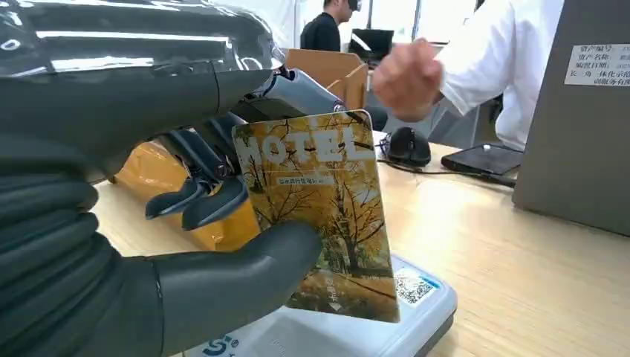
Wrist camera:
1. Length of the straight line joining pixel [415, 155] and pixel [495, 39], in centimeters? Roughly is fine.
About 24 centimeters.
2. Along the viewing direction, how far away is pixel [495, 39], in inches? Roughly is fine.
About 20 inches.
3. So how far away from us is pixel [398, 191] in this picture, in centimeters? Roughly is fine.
About 38 centimeters.
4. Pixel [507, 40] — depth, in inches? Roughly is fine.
About 20 inches.
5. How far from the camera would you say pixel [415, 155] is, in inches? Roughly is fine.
About 18 inches.
